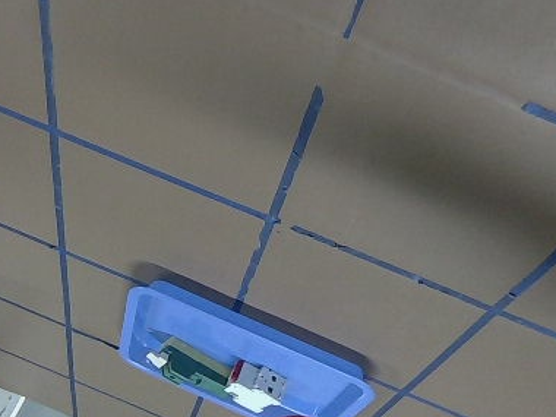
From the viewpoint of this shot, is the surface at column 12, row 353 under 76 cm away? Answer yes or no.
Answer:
no
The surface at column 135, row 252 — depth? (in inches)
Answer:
32.1
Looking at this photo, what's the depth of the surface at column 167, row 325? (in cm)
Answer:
93.6
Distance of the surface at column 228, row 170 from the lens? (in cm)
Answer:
64.2
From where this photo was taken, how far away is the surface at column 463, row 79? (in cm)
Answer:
48.9
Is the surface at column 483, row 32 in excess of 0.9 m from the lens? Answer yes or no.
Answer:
no
